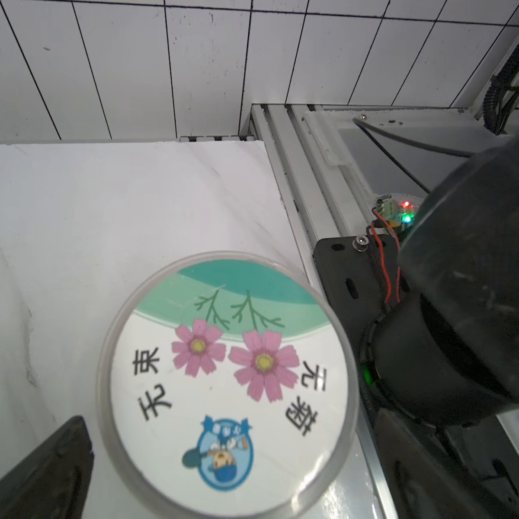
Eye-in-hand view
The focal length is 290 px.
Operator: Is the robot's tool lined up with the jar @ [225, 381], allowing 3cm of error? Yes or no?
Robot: yes
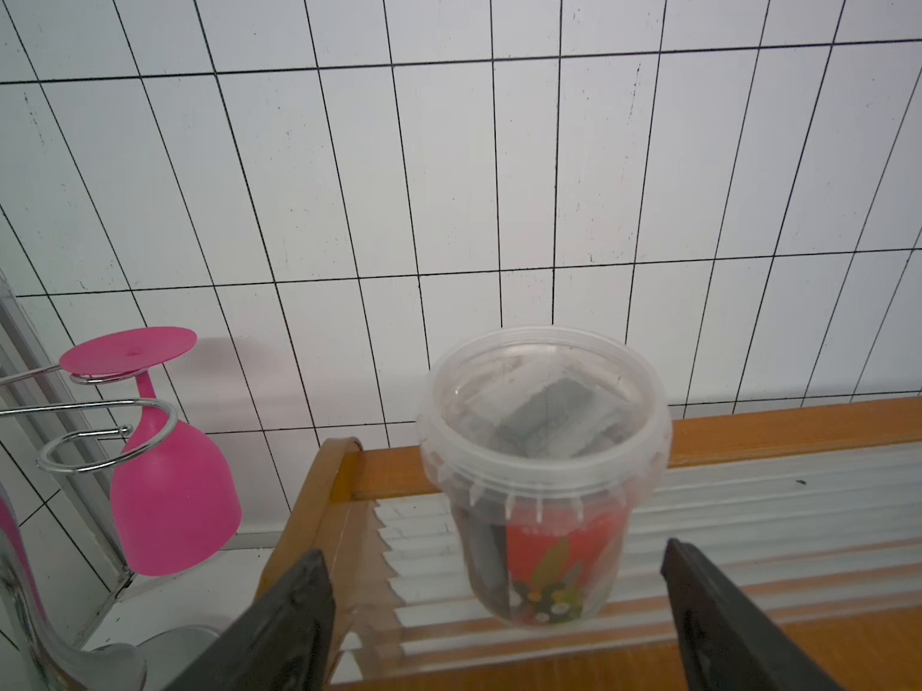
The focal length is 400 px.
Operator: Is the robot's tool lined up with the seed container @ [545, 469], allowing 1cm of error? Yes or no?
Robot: no
